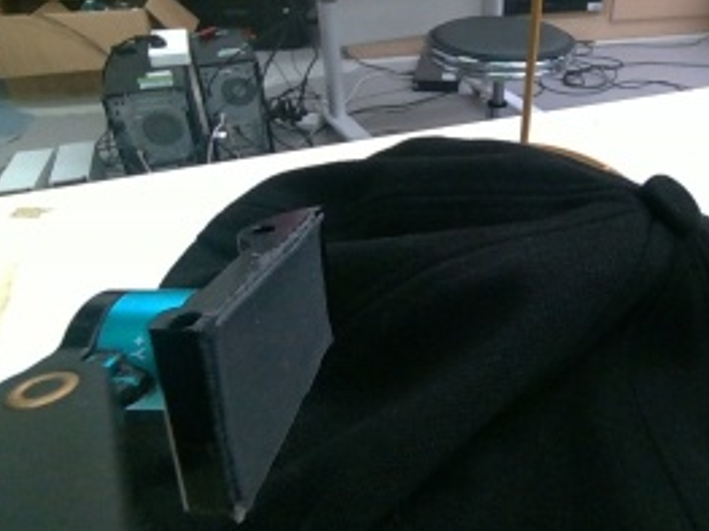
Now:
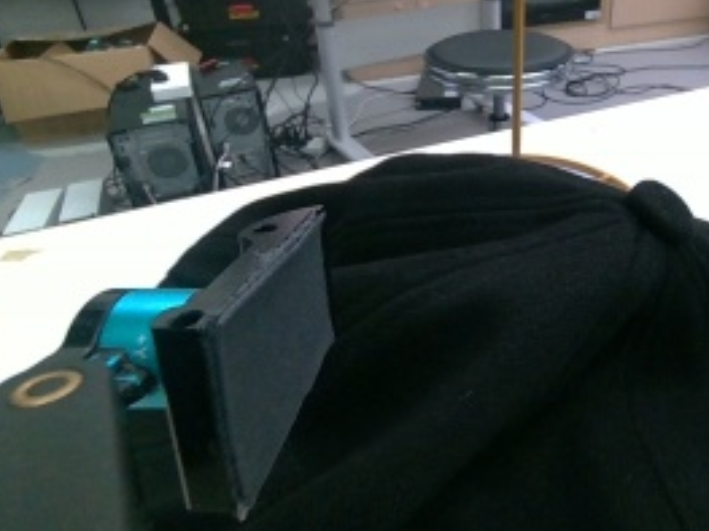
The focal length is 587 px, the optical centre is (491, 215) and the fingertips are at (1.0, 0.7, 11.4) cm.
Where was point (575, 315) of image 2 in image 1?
[586, 296]
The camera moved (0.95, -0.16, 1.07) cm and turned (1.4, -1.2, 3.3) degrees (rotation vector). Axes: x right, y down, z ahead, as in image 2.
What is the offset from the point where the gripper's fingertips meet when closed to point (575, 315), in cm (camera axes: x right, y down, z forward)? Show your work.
Match in image 1: (586, 296)
Lens distortion: small
With the camera's turn undone = (586, 296) rotated by (-1.4, 1.2, -3.3) degrees = (604, 305)
Shift in x = 604 - 575 = 29 px
Pixels from centre = 604 - 491 = 113 px
Depth = (focal length * move right - pixels from centre * move ahead) / shift = (587 * 0.95 - 113 * 1.07) / 29 = (557.65 - 120.91) / 29 = 436.74 / 29 = 15.1 cm
Right of the camera = (x - centre x) * depth / focal length = (575 - 491) * 15.1 / 587 = 2.2 cm
Down from the camera = (y - centre y) * depth / focal length = (315 - 215) * 15.1 / 587 = 2.6 cm
Offset = (right, down, depth) - fingertips = (2.2, 2.6, 15.1) - (1.0, 0.7, 11.4) = (1.2, 1.9, 3.7) cm
Between the fingers? no
